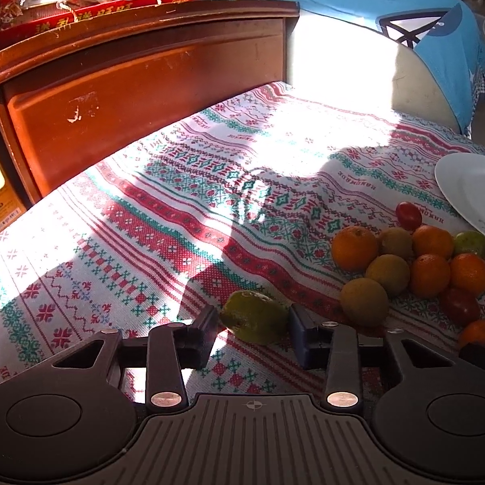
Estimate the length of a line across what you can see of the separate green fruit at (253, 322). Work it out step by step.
True size ≈ 2.6 cm
Edge pixels: (246, 342), (265, 294)
Size in pixels = √((265 - 246)² + (342 - 294)²) = 52 px
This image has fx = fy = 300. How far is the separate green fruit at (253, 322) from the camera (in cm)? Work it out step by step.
Depth = focal length · true size / size in pixels = 300 · 2.6 / 52 = 15.0 cm
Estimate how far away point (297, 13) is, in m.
0.40
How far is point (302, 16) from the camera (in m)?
0.41
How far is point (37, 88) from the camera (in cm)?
19.8
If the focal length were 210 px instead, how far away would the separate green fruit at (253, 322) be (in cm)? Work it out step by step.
Depth = focal length · true size / size in pixels = 210 · 2.6 / 52 = 10.5 cm
